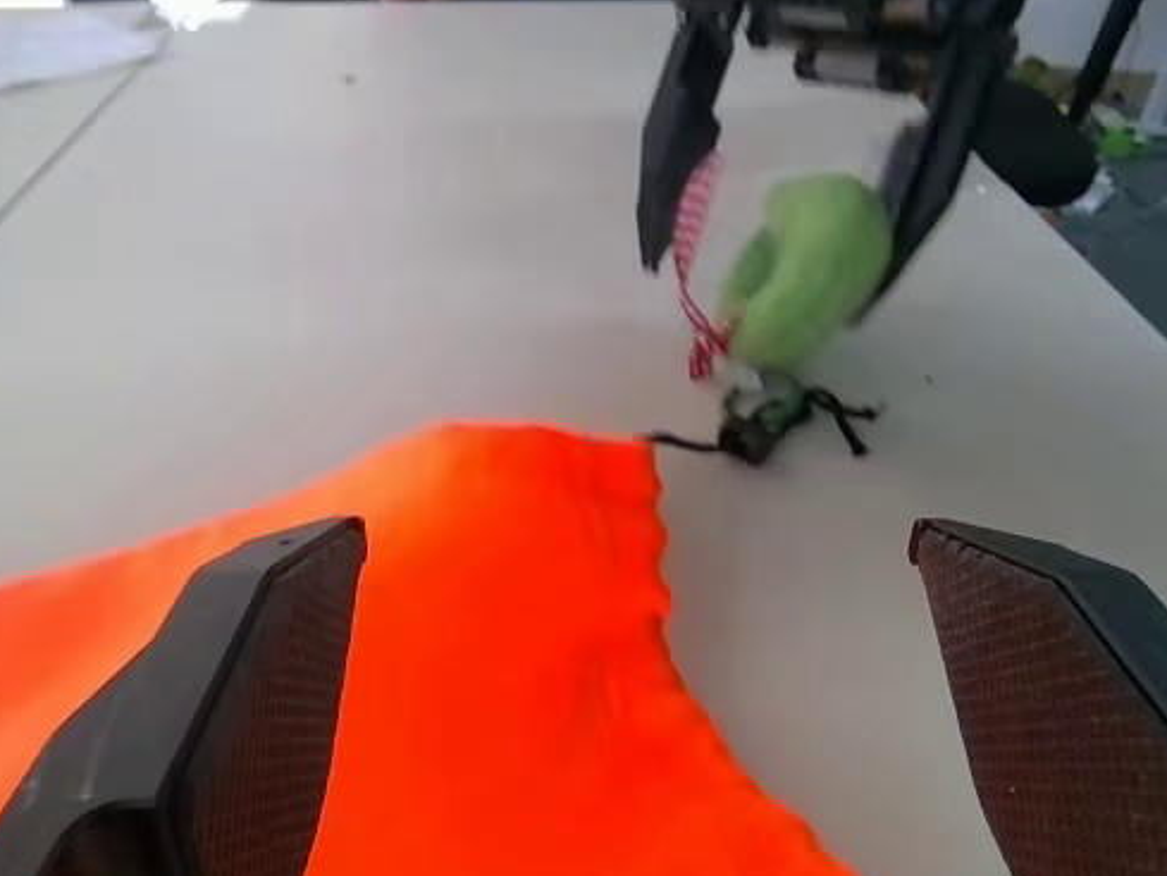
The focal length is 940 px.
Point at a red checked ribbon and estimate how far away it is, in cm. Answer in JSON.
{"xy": [712, 340], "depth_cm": 25.8}
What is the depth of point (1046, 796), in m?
0.077
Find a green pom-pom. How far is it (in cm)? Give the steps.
Pixel: (803, 278)
Edge pixels: (759, 368), (854, 178)
Span in pixels = sqrt((854 - 759)^2 + (368 - 178)^2) = 212 px
True span: about 5.1 cm
Depth = focal length * true span / span in pixels = 940 * 5.1 / 212 = 22.6 cm
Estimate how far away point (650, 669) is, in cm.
16.6
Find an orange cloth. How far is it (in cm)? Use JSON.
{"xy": [547, 853], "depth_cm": 14.0}
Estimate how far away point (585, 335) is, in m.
0.280
